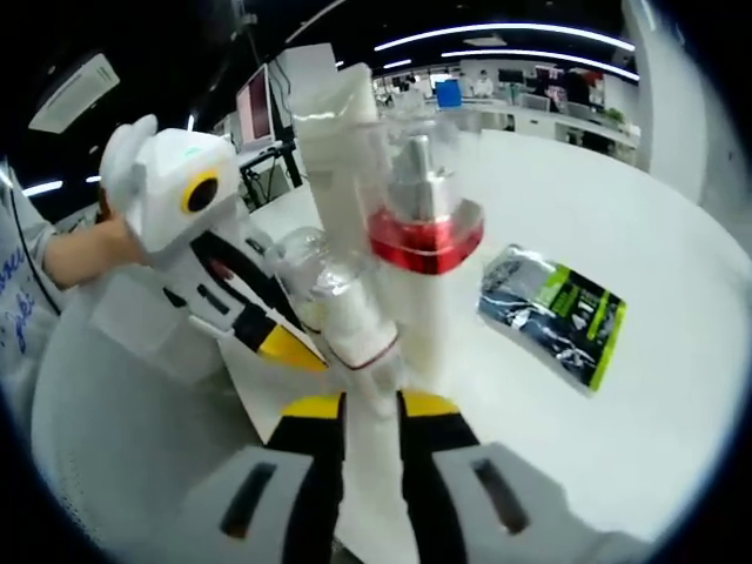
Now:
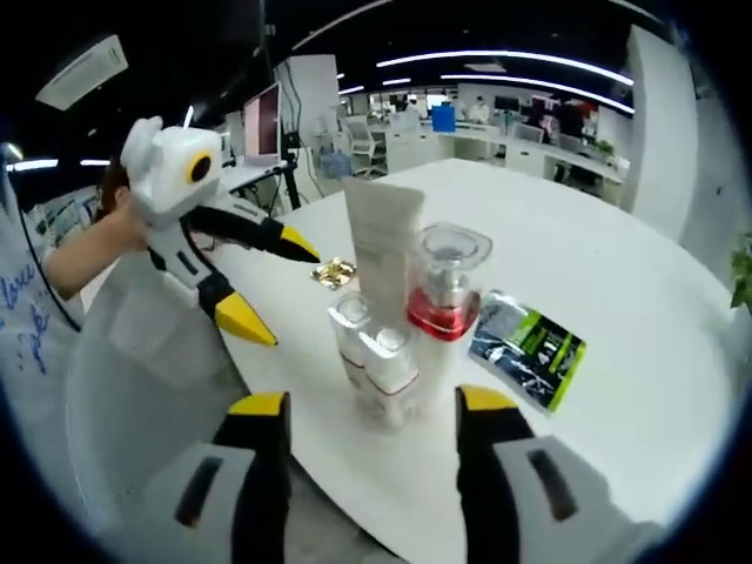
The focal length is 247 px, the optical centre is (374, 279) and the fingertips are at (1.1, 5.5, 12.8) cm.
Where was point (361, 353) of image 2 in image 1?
[311, 309]
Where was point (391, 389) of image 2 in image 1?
[356, 359]
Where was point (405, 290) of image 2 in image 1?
[362, 210]
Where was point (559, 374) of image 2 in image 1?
[600, 341]
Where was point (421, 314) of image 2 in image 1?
[386, 236]
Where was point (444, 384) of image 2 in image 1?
[446, 351]
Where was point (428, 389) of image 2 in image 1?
[424, 359]
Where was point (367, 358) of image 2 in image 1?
[318, 316]
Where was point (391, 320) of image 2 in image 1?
[344, 253]
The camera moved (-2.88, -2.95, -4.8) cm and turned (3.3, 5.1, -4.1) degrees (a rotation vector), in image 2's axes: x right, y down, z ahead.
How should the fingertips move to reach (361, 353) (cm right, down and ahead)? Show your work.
Same point in image 1: (311, 309)
Lens distortion: small
With the camera's turn undone = (311, 309) rotated by (-3.3, -5.1, 4.1) degrees = (284, 319)
Disparity in x = 284 - 361 = -77 px
Pixels from centre = 284 - 374 = -90 px
Depth = (focal length * move right - pixels from centre * move ahead) / disparity = (247 * (-2.88) - (-90) * (-4.8)) / (-77) = (-711.36 - 432) / (-77) = -1143.36 / (-77) = 14.8 cm
Right of the camera = (x - centre x) * depth / focal length = (361 - 374) * 14.8 / 247 = -0.8 cm
Down from the camera = (y - centre y) * depth / focal length = (353 - 279) * 14.8 / 247 = 4.4 cm
From the fingertips = (right, down, depth) - fingertips = (-0.8, 4.4, 14.8) - (1.1, 5.5, 12.8) = (-1.9, -1.1, 2.0) cm
Would the fingertips close on that exact spot? no
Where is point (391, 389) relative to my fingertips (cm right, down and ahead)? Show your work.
Same point in image 1: (356, 359)
Lens distortion: small
With the camera's turn undone = (356, 359) rotated by (-3.3, -5.1, 4.1) degrees = (327, 374)
Disparity in x = 327 - 391 = -64 px
Pixels from centre = 327 - 374 = -47 px
Depth = (focal length * move right - pixels from centre * move ahead) / disparity = (247 * (-2.88) - (-47) * (-4.8)) / (-64) = (-711.36 - 225.6) / (-64) = -936.96 / (-64) = 14.6 cm
Right of the camera ~ 1.1 cm
Down from the camera ~ 7.0 cm
From the fingertips = (right, down, depth) - fingertips = (1.1, 7.0, 14.6) - (1.1, 5.5, 12.8) = (0.0, 1.5, 1.8) cm
Would the fingertips close on that exact spot? no
